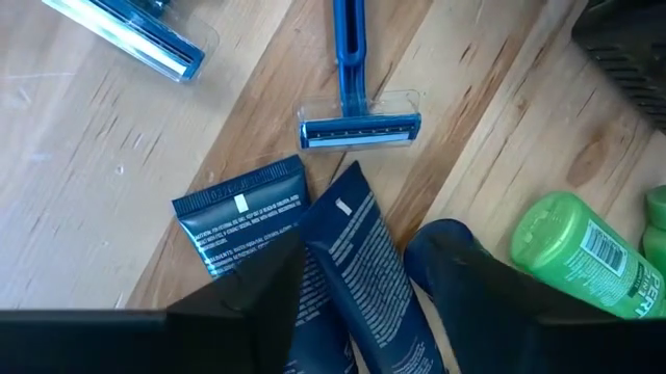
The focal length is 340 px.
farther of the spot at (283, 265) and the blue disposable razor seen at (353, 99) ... blue disposable razor seen at (353, 99)
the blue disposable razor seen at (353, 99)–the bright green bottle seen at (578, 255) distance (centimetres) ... 11.1
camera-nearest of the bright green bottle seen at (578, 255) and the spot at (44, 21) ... spot at (44, 21)
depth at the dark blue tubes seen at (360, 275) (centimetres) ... 10.8
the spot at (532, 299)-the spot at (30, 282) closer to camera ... spot at (532, 299)
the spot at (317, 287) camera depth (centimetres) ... 10.9
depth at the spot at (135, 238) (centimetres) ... 11.1
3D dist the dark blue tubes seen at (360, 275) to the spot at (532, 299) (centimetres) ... 5.4
